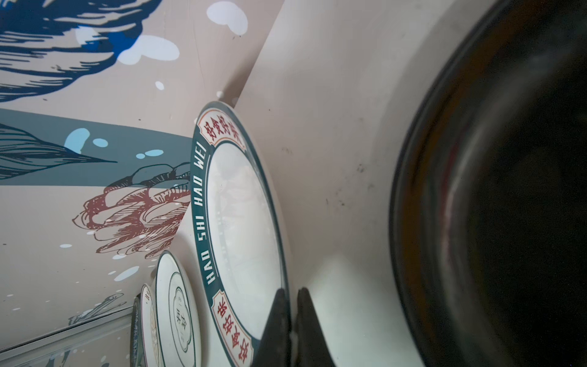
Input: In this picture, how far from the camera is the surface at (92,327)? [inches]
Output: approximately 20.4 inches
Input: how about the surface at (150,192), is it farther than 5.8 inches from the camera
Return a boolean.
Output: true
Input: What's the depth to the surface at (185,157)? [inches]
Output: approximately 9.1 inches
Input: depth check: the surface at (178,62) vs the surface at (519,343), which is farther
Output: the surface at (178,62)
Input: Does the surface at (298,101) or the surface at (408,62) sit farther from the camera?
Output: the surface at (298,101)
